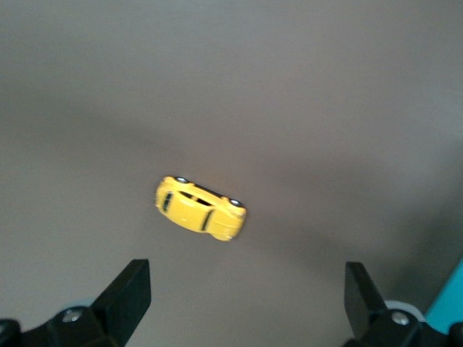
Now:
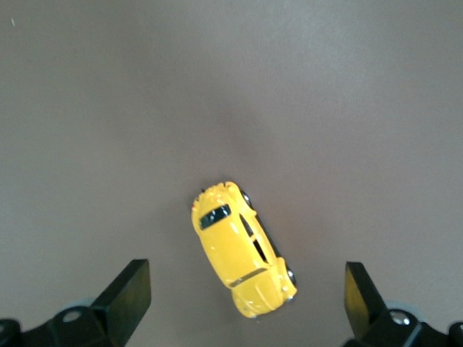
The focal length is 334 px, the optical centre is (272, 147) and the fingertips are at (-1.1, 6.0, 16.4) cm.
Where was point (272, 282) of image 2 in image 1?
[224, 214]
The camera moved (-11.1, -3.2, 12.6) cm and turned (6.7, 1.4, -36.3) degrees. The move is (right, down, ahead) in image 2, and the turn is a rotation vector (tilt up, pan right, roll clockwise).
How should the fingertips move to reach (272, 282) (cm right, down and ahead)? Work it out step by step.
Same point in image 1: (224, 214)
Lens distortion: small
Without the rotation = (224, 214) rotated by (-6.7, -1.4, 36.3) degrees = (171, 208)
Disparity in x = 171 - 272 = -101 px
Pixels from centre = 171 - 272 = -101 px
Depth = (focal length * move right - pixels from centre * move ahead) / disparity = (334 * (-11.1) - (-101) * 12.6) / (-101) = (-3707.4 - (-1272.6)) / (-101) = -2434.8 / (-101) = 24.1 cm
Right of the camera = (x - centre x) * depth / focal length = (272 - 272) * 24.1 / 334 = 0.0 cm
Down from the camera = (y - centre y) * depth / focal length = (282 - 147) * 24.1 / 334 = 9.7 cm
Offset = (right, down, depth) - fingertips = (0.0, 9.7, 24.1) - (-1.1, 6.0, 16.4) = (1.1, 3.7, 7.7) cm
Between the fingers? no
